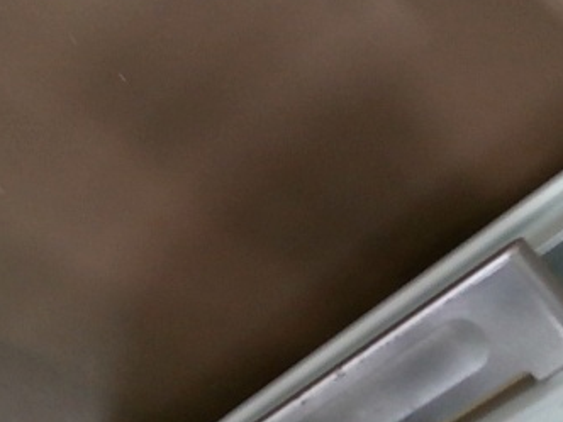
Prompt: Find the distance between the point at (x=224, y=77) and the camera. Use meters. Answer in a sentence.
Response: The z-distance from the camera to the point at (x=224, y=77) is 0.26 meters.

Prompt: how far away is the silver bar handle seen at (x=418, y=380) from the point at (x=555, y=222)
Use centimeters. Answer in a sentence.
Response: The vector from the point at (x=555, y=222) to the silver bar handle seen at (x=418, y=380) has a length of 9 centimeters.

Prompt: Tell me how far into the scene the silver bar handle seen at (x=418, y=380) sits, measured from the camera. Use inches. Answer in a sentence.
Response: The silver bar handle seen at (x=418, y=380) has a depth from the camera of 10 inches.

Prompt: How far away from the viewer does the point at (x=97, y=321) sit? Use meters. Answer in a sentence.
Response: Along the camera's viewing axis, the point at (x=97, y=321) is 0.32 meters out.

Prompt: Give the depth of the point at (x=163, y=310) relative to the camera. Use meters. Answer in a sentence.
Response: From the lens, the point at (x=163, y=310) is about 0.32 meters away.

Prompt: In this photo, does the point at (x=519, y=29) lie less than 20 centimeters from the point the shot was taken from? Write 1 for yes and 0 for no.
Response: 0

